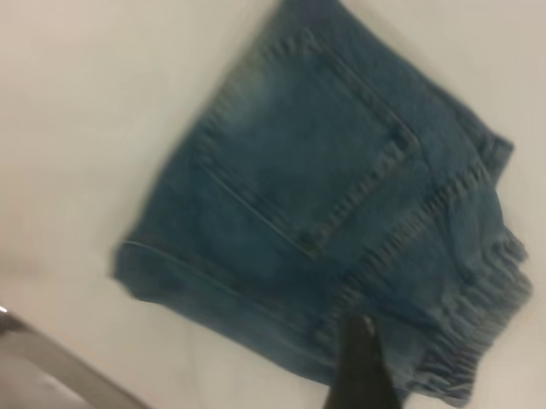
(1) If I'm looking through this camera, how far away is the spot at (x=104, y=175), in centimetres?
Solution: Its depth is about 40.9 centimetres.
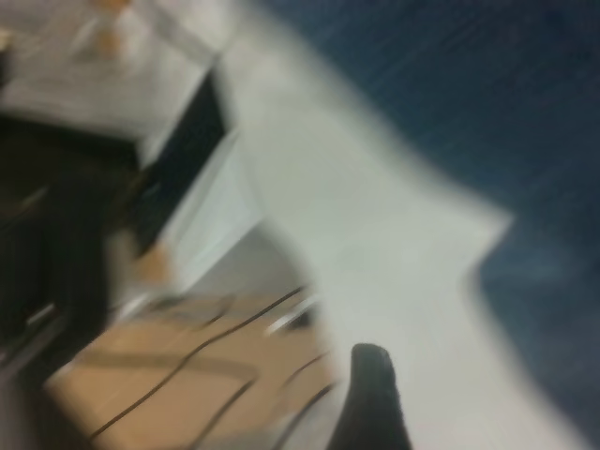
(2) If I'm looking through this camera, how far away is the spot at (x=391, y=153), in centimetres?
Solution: Its depth is about 28.5 centimetres.
